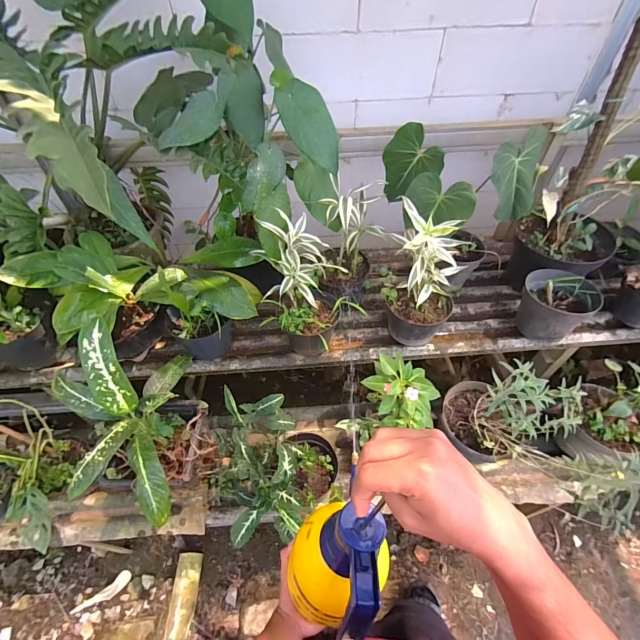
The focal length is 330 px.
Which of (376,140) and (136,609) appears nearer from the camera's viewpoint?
(376,140)

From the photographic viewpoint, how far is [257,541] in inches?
53.13

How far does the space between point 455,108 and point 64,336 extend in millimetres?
1608

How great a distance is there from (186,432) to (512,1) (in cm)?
177.4

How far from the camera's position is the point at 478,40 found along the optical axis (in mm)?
1278

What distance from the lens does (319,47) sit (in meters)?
1.251

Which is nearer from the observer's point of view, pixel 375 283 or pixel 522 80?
pixel 375 283

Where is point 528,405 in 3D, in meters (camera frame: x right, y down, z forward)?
(0.508, 0.212, 0.788)

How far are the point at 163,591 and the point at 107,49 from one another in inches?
66.88

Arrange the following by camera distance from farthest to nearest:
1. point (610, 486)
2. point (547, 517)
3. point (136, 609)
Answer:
1. point (547, 517)
2. point (136, 609)
3. point (610, 486)

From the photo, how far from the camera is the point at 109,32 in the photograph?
78.9 cm

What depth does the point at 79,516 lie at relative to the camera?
961 millimetres

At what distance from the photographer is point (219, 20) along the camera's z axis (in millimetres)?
792

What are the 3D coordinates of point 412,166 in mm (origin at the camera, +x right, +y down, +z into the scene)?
(248, -402, 907)

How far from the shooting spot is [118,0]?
0.756 metres

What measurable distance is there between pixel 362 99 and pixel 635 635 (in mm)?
2191

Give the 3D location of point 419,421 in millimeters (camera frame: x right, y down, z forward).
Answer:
(246, 255, 801)

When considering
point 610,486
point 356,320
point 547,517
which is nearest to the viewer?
point 610,486

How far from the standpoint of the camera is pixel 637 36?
0.758 m

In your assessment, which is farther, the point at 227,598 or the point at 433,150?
the point at 227,598

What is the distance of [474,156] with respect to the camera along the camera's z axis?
1527 millimetres

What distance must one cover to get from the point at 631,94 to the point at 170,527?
241.3cm

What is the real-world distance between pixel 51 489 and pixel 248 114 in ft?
3.753
